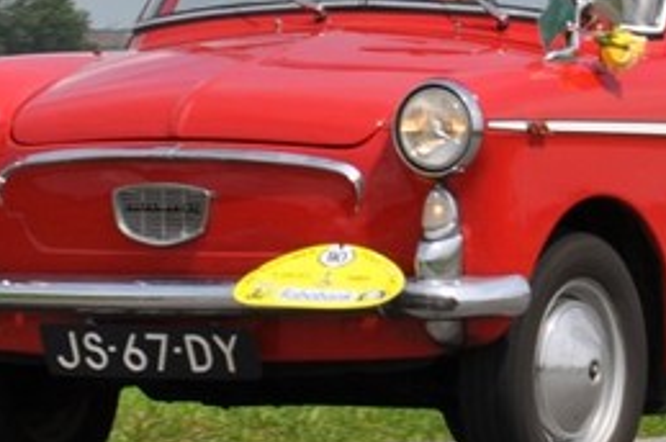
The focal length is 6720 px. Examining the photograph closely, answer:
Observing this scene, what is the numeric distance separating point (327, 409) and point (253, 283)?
825cm

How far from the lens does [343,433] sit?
2324 cm

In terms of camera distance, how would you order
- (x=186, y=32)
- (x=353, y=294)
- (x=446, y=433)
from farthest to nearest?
1. (x=446, y=433)
2. (x=186, y=32)
3. (x=353, y=294)

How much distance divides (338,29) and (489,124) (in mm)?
2439

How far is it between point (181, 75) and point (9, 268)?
66 cm

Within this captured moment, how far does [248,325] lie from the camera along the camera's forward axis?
1606 cm

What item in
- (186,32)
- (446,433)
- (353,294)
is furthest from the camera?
(446,433)

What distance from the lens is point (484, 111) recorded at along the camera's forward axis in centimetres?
1600

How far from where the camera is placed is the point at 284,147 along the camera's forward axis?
52.9 ft

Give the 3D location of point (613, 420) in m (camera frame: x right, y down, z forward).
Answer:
(0.70, 0.50, 16.71)

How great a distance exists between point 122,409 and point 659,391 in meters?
6.02

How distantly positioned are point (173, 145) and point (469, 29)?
199cm

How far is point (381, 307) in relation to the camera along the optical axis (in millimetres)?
15785

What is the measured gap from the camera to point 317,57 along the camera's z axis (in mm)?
17116

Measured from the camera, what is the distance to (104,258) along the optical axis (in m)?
16.4

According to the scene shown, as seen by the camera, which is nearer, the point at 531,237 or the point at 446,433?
the point at 531,237

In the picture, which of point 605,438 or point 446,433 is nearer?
point 605,438

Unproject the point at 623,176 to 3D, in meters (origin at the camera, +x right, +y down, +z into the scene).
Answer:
(0.72, -0.11, 16.76)

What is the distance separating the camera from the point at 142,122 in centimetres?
1644

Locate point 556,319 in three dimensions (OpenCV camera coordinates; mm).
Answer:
(546, 242, 16390)

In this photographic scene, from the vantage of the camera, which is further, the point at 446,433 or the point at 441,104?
the point at 446,433

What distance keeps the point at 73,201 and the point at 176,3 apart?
9.53 feet

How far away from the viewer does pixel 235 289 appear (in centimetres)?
1594
